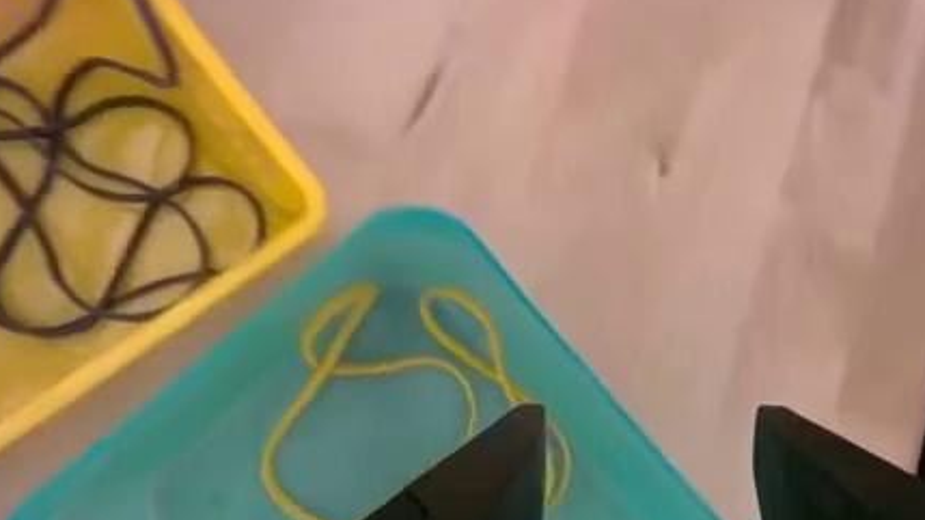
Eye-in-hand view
To get the teal basket at column 158, row 503 more centred, should the arm rotate the camera a bit right?
No

In an upside-down mirrored copy of this picture, flipped only top to bottom, which half holds the part of the teal basket at column 158, row 503: left or right?
Left

